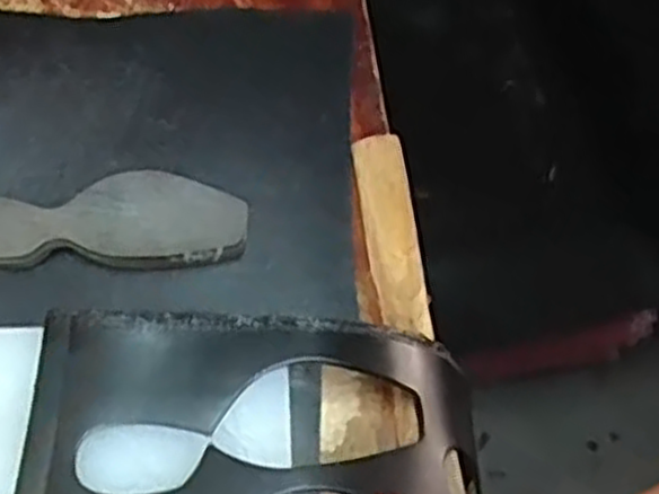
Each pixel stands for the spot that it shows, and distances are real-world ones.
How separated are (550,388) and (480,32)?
62.9cm

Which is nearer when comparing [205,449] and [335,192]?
[205,449]

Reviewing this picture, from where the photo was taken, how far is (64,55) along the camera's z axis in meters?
0.698

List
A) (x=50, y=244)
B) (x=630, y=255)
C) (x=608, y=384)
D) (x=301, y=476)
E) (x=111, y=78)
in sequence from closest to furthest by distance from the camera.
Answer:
(x=301, y=476) → (x=50, y=244) → (x=111, y=78) → (x=630, y=255) → (x=608, y=384)

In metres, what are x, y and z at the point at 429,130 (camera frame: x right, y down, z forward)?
(0.148, -0.173, 1.313)

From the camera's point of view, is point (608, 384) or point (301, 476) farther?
point (608, 384)

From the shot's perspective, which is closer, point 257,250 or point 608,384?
point 257,250

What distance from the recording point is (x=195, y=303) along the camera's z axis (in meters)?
0.598

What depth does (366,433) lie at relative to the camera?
1.829ft

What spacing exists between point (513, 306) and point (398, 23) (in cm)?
45.7

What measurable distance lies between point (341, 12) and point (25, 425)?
16.63 inches

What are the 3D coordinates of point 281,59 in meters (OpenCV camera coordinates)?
(-0.038, -0.149, 0.699)

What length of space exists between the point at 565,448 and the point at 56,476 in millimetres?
1176

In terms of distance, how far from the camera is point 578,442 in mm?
1509

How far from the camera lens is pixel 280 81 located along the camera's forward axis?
0.689m

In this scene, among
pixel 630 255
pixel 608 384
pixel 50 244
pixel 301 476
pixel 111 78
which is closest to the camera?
pixel 301 476

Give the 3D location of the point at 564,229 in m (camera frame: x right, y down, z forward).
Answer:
(0.351, -0.026, 1.327)

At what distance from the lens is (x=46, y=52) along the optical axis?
699 millimetres

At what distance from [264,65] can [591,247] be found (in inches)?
30.85

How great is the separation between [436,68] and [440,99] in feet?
0.167

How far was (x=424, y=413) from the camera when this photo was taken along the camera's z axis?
53.5cm

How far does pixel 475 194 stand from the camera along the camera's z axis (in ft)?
4.304

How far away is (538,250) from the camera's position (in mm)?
1308
